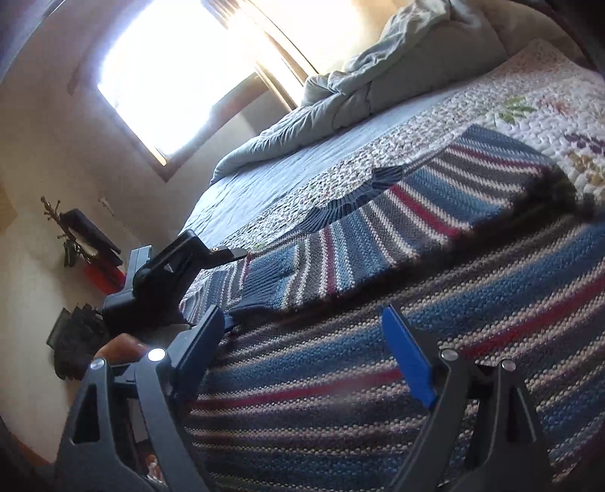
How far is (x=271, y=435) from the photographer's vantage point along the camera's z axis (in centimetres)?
14.9

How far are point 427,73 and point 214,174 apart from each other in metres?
1.394

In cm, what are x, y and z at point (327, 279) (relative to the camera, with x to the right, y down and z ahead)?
(2.4, 3.2, 23.7)

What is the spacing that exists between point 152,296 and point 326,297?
0.167 metres

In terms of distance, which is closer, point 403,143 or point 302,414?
point 302,414

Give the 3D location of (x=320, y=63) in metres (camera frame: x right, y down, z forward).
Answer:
(0.124, -1.369, 1.310)

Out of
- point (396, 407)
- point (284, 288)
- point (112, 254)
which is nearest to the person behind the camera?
point (396, 407)

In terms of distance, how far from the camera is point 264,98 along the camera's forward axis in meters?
1.571

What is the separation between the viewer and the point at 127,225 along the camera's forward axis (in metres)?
2.183

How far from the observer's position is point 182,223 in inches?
88.81

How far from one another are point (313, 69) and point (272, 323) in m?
1.735

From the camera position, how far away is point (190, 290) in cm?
53.4

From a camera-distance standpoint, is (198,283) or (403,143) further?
(198,283)

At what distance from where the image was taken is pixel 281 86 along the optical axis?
1381 millimetres

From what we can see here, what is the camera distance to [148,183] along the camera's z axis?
6.396 ft

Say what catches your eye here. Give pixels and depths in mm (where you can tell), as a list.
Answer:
- folded sleeve (339,257): 253 mm
- window (180,75)

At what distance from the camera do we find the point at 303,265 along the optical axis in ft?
0.957

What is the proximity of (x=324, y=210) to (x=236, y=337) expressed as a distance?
0.245 meters
